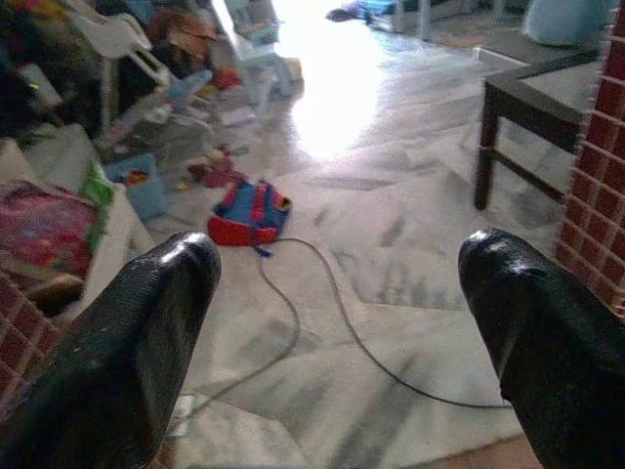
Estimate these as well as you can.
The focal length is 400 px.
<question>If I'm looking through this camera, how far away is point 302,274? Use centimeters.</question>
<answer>~113.3 cm</answer>
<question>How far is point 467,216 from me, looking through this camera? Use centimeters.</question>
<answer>~119.1 cm</answer>
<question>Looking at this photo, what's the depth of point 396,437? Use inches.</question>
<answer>~30.1 in</answer>
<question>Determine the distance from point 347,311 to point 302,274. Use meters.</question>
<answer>~0.192 m</answer>
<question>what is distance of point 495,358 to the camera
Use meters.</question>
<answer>~0.083 m</answer>
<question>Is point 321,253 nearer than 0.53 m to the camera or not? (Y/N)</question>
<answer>N</answer>
